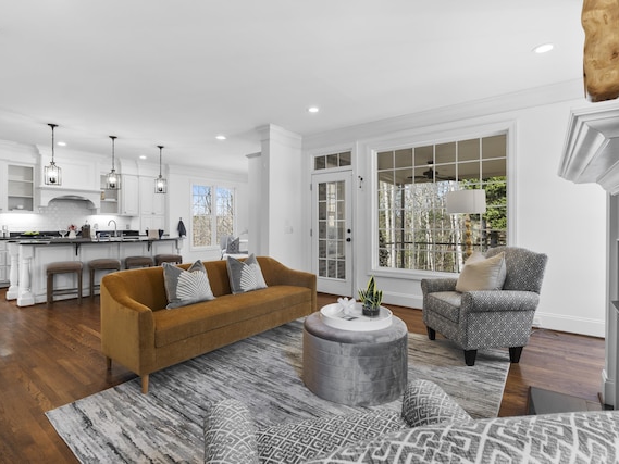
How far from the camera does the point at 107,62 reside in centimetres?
303

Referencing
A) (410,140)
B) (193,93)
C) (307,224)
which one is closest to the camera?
(193,93)

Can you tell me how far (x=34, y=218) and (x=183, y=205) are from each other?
293cm

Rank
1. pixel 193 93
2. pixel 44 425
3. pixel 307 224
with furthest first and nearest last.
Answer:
pixel 307 224
pixel 193 93
pixel 44 425

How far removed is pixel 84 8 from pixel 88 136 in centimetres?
386

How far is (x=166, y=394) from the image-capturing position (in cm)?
219

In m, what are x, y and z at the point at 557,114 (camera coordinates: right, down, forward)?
(2.64, -1.25, 3.46)

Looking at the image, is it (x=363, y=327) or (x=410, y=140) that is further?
(x=410, y=140)

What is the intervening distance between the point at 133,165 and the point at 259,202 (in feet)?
12.4

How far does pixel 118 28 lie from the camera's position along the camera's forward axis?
8.27 ft

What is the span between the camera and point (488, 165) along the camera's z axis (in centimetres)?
405

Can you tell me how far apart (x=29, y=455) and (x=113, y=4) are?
9.06ft

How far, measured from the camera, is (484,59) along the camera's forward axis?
2978 millimetres

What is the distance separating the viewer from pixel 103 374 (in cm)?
248

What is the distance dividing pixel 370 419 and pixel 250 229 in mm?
4821

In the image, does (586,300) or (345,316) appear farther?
(586,300)

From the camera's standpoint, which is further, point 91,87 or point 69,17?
point 91,87

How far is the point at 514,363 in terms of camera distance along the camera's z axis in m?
2.69

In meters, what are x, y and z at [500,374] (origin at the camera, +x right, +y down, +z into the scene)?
(1.46, 1.09, 2.49)

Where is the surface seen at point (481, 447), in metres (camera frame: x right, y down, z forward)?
(0.20, 0.25, 0.38)

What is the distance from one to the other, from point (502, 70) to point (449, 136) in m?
1.10

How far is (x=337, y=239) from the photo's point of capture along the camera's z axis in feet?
17.3

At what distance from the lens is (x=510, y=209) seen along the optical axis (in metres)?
3.75
